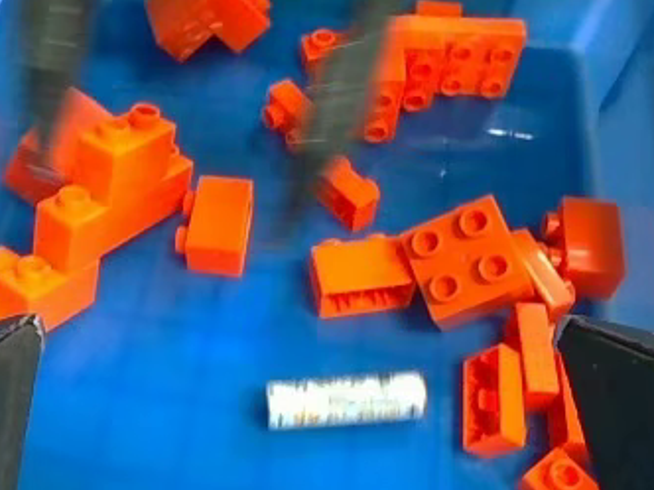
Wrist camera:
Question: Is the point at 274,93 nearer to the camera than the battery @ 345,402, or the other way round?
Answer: the battery @ 345,402

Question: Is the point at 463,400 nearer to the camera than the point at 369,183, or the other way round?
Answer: the point at 463,400

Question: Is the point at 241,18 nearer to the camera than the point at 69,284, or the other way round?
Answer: the point at 69,284

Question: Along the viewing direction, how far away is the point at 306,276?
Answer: 24.7cm

